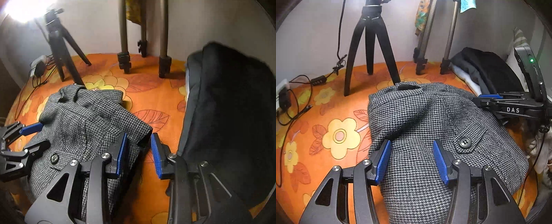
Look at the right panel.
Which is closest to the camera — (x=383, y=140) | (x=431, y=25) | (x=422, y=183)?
(x=422, y=183)

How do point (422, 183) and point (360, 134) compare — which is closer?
point (422, 183)

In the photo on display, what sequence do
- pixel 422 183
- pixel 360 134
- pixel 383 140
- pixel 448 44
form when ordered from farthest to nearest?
pixel 448 44
pixel 360 134
pixel 383 140
pixel 422 183

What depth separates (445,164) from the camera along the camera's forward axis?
0.245ft

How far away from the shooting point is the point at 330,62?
0.732 feet

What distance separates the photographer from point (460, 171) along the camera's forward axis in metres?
0.06

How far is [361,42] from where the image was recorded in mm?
246

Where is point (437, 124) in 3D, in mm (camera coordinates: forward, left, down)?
(123, -29, 12)

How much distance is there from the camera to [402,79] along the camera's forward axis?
0.782ft

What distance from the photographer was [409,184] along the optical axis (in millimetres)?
79

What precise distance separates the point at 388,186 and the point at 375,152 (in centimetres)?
3.5

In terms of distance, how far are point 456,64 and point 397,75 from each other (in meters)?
0.21

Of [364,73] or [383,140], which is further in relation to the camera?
[364,73]

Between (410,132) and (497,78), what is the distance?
0.24 metres

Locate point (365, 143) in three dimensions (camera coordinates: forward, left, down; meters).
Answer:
(0.131, 0.065, 0.039)

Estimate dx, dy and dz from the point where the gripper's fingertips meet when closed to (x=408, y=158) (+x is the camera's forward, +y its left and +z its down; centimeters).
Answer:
(-3.4, 0.4, 0.8)

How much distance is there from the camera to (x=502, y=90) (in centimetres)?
16.7

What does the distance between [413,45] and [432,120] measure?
0.854ft

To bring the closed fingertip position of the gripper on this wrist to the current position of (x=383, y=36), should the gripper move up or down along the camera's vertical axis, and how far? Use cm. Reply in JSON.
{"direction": "up", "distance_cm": 14.8}

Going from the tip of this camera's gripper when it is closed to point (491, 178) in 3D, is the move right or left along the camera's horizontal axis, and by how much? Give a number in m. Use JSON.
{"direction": "right", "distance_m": 0.057}

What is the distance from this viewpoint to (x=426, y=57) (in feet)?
1.06

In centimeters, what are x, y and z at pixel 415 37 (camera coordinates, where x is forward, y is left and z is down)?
(24.8, -0.8, -22.1)

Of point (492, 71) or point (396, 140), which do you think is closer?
point (396, 140)

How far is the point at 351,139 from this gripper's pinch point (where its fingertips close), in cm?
8.7

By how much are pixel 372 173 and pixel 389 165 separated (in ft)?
0.09

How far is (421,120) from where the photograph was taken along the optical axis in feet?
0.40
